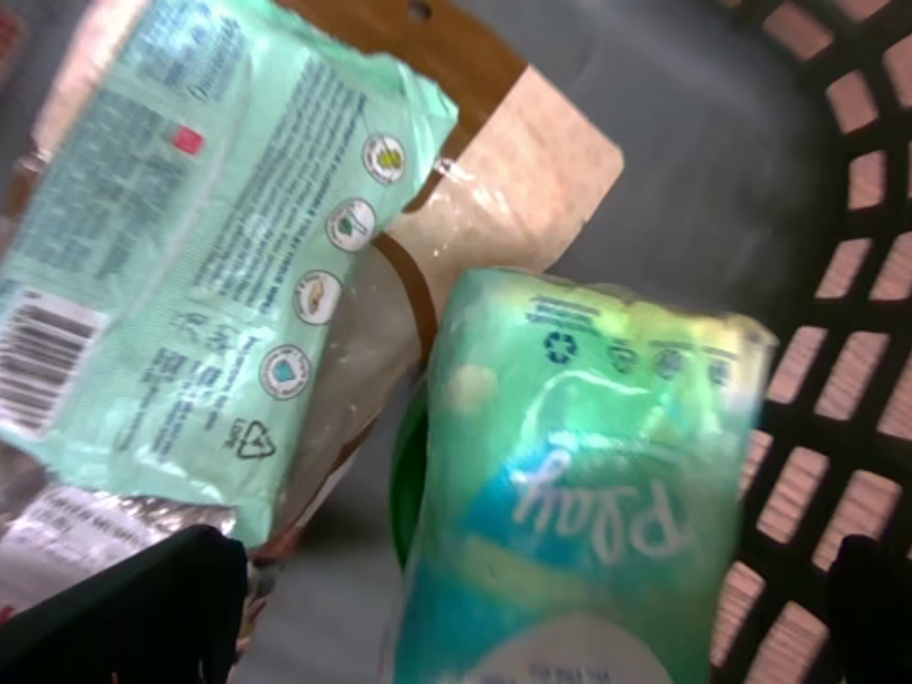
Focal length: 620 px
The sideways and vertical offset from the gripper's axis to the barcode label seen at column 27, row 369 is 10.3 cm left and 1.2 cm up.
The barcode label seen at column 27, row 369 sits 12.6 cm from the camera.
